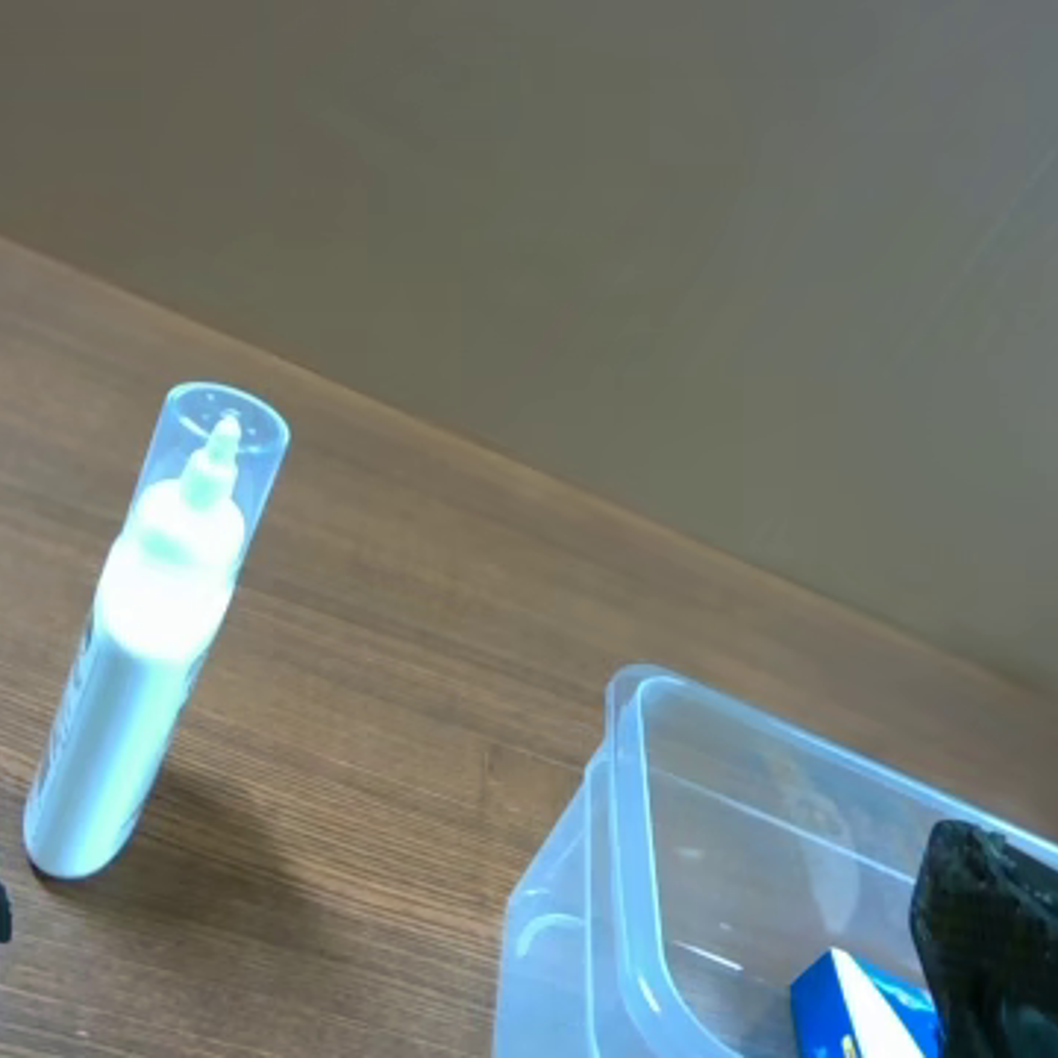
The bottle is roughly 2.7 cm across.
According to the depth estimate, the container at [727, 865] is 31.3 cm from the camera.
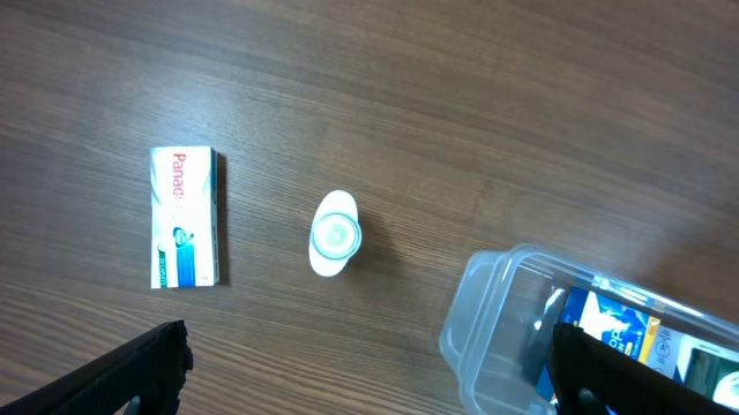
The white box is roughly 5.0 cm across.
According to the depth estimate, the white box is 31.6 cm from the camera.
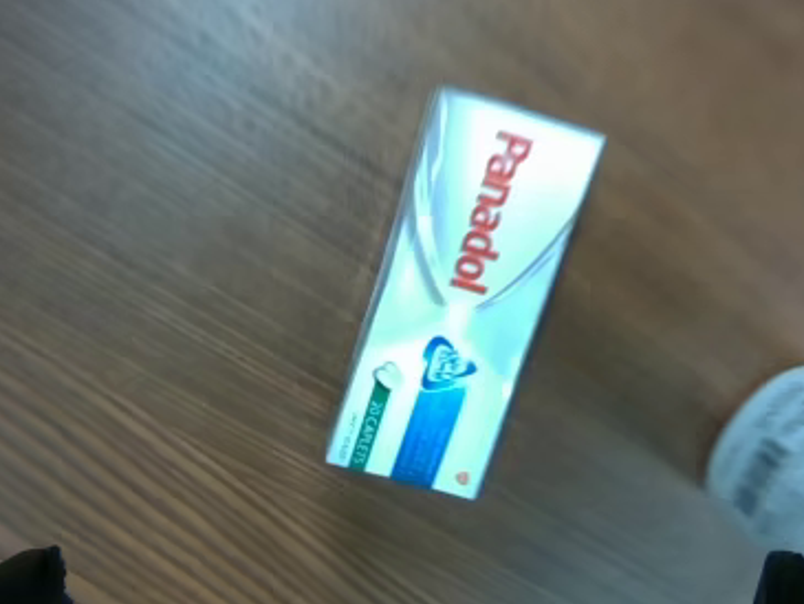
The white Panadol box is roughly 4.9 cm across.
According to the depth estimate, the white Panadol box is 20.7 cm from the camera.
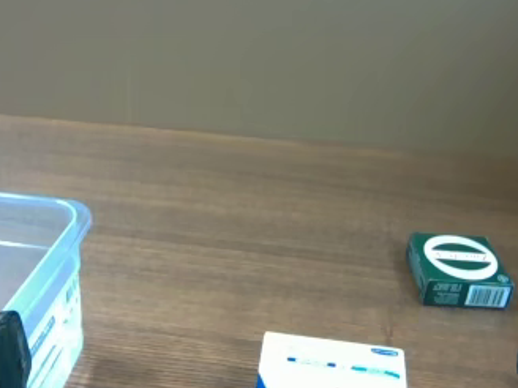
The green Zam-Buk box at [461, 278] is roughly 7.0 cm across.
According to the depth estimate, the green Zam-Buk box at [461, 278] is 37.5 cm from the camera.
